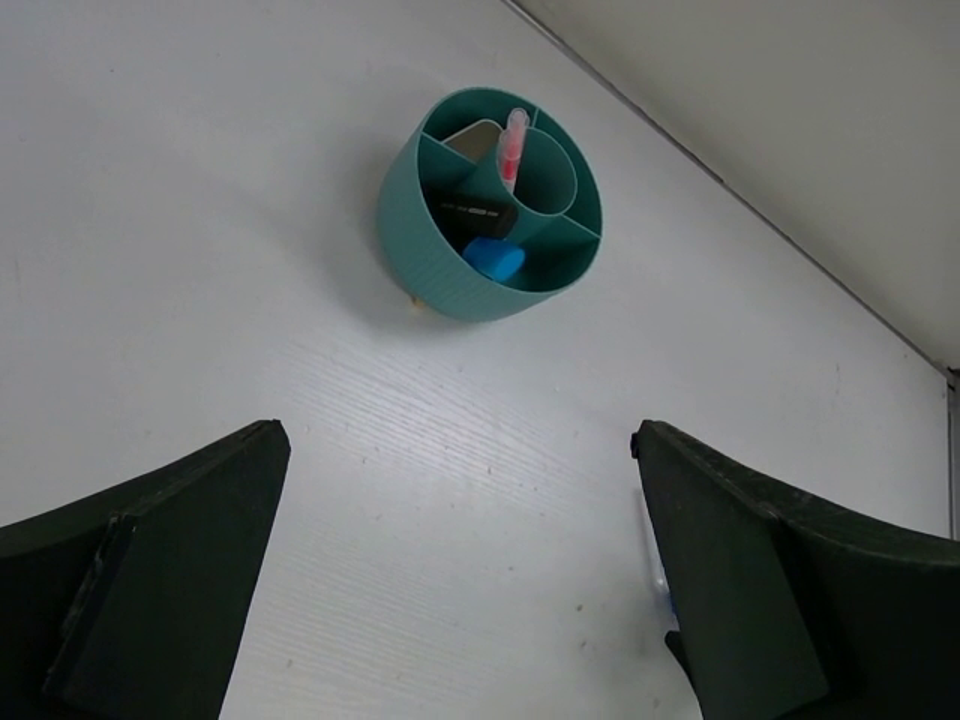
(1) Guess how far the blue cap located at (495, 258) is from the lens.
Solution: Approx. 34.9cm.
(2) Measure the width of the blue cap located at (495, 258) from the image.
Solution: Approx. 2.3cm.
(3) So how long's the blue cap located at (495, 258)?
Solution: Approx. 3.5cm.
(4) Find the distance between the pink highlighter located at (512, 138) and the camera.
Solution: Approx. 34.6cm.
